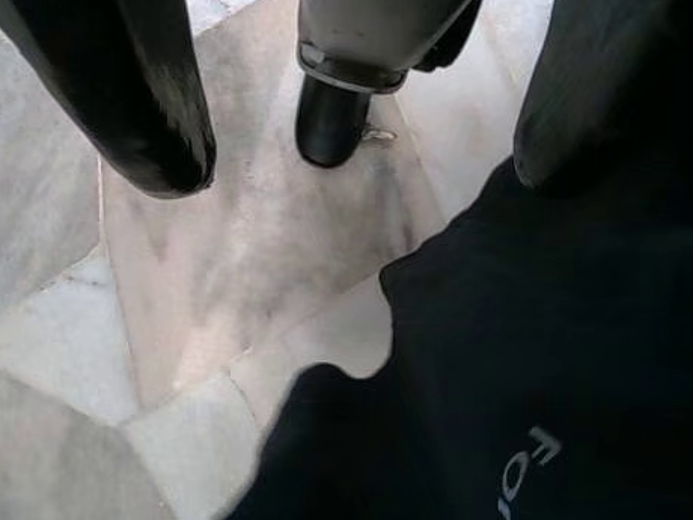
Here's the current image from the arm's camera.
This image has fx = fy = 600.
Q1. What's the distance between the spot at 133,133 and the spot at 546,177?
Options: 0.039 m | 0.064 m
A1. 0.064 m

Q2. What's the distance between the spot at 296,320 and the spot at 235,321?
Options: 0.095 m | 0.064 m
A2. 0.064 m

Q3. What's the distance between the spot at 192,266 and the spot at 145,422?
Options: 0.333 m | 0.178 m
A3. 0.178 m

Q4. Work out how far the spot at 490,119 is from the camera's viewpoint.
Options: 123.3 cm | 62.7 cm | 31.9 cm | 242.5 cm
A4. 62.7 cm

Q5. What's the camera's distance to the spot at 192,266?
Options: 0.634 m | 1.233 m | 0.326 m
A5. 0.634 m

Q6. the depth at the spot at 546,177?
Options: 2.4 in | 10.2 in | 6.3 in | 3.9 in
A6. 3.9 in

